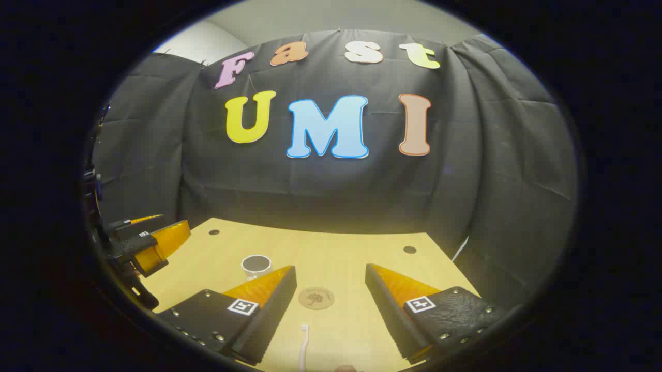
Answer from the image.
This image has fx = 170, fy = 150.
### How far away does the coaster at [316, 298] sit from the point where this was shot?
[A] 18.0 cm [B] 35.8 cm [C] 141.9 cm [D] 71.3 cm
B

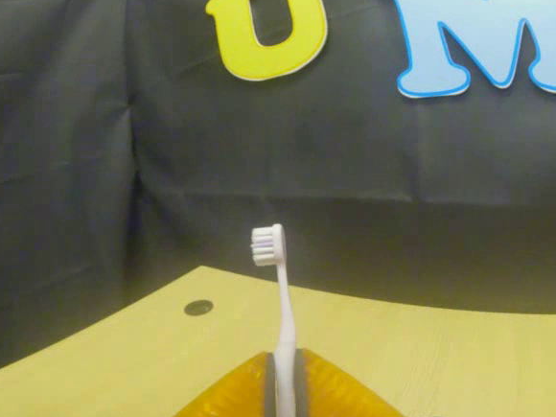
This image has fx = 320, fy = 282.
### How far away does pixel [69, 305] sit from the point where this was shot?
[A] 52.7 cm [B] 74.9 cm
B

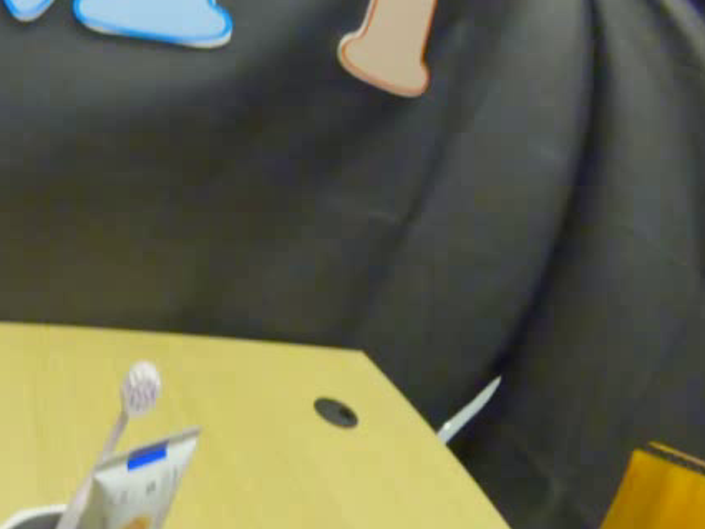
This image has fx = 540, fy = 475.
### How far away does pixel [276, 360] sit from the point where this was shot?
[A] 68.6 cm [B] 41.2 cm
A

